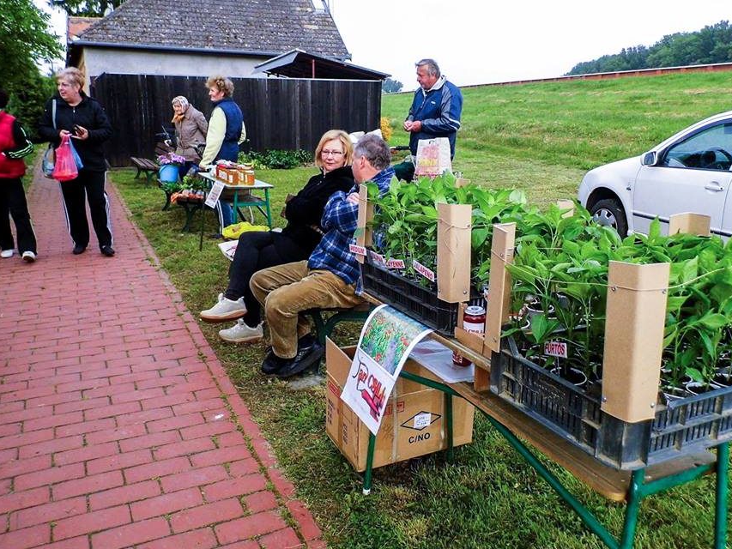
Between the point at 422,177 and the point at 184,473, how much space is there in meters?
1.86

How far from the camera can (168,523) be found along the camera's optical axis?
2.63 meters

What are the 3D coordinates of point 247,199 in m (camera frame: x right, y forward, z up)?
(-1.42, 7.27, 0.90)

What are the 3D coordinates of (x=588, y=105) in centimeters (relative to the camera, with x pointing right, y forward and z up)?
(951, 2584, 722)

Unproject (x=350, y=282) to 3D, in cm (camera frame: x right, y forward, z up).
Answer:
(-9, 368, -5)

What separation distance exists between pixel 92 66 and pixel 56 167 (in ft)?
45.2

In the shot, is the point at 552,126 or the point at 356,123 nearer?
the point at 356,123

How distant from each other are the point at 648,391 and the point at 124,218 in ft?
29.3

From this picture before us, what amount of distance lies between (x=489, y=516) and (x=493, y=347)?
1107mm

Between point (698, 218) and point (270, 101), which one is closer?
point (698, 218)

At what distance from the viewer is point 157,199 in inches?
424

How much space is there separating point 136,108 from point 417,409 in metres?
13.8

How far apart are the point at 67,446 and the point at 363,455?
1602 millimetres

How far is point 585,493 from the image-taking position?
283 cm

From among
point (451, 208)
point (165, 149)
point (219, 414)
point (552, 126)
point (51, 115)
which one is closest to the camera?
point (451, 208)

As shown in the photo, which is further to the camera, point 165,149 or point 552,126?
point 552,126

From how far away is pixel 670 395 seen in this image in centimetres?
161

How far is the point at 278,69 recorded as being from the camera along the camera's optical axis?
690 inches

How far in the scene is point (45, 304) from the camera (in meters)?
5.35

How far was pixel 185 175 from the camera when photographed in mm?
8396

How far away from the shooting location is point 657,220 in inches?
83.0

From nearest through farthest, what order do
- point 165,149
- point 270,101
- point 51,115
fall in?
1. point 51,115
2. point 165,149
3. point 270,101

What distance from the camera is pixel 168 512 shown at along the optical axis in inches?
106
